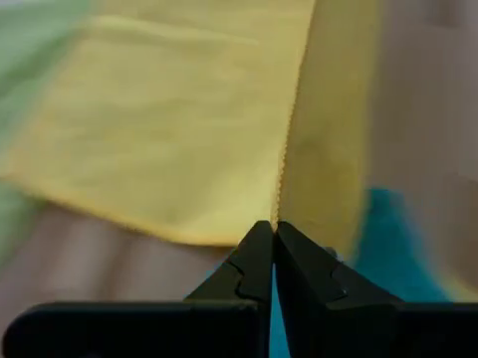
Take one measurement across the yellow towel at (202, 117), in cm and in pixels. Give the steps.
True span ≈ 23.4 cm
Opposite edges: (37, 108), (364, 126)
Span in pixels = √((364 − 37)² + (126 − 108)²) = 327 px
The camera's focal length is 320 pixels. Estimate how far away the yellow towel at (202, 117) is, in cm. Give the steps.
Distance = focal length × true span ÷ span in pixels = 320 × 23.4 ÷ 327 = 22.9 cm
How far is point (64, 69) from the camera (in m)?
0.245
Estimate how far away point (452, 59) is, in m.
0.246
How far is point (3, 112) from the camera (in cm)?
22.8
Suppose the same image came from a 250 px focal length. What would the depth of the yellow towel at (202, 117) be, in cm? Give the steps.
Distance = focal length × true span ÷ span in pixels = 250 × 23.4 ÷ 327 = 17.9 cm
